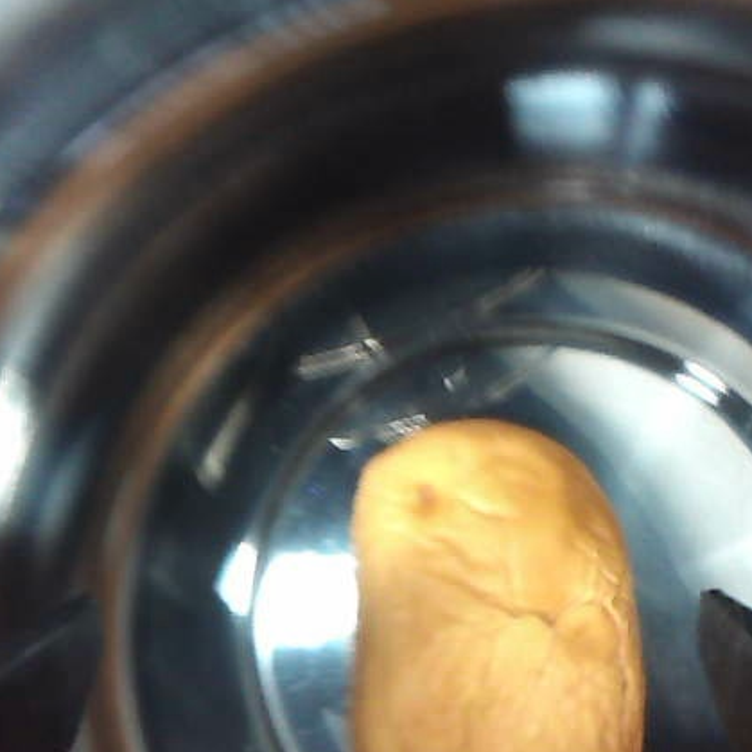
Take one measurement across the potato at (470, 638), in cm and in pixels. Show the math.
True size ≈ 4.4 cm
Edge pixels: (358, 638), (638, 638)
Apparent size = 638 − 358 = 280 px
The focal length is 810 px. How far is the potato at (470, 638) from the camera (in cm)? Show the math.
Depth = focal length × true size / apparent size = 810 × 4.4 / 280 = 12.7 cm
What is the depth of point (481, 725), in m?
0.121
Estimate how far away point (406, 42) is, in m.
0.132
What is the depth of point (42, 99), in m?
0.133
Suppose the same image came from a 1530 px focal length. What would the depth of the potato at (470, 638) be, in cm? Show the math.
Depth = focal length × true size / apparent size = 1530 × 4.4 / 280 = 24.0 cm
